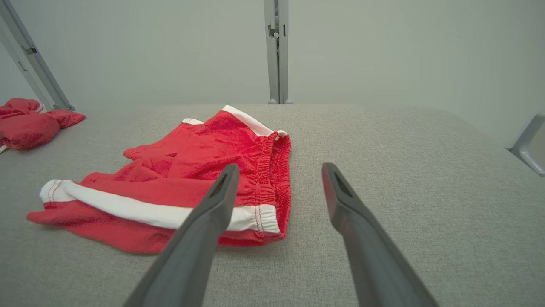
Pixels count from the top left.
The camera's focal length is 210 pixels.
Q1. how far is the point at [419, 82] from the point at [448, 113] in real life
Use mm. Number only.
A1. 368

Q2. The cloth at pixel [279, 169] — depth (mm)? Number only.
A2. 292

Q3. Say whether the point at [419, 82] is located less than 300 mm from the camera that shot this. Answer yes or no.
A3. No.

Q4. Estimate how far from the lens the point at [165, 64] is. Use mm. Number only.
A4. 824

